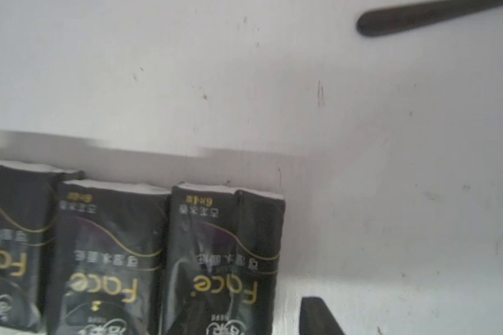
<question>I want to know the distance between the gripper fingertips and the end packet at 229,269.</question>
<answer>About 14 mm.</answer>
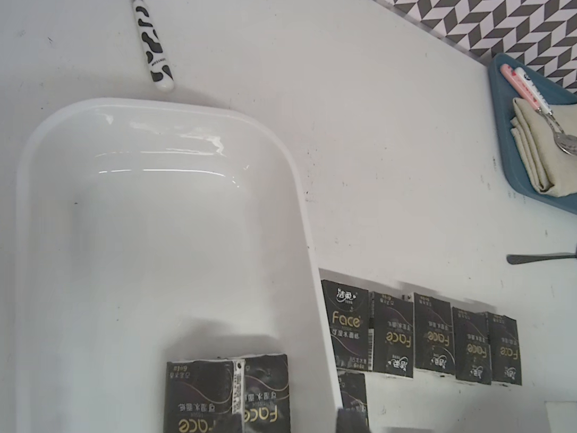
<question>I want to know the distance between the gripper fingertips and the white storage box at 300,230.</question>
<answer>About 162 mm.</answer>
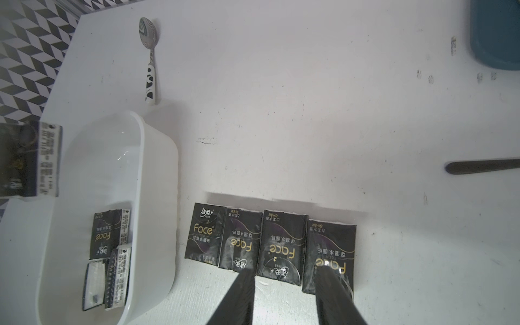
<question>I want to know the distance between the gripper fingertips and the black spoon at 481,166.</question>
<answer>About 202 mm.</answer>
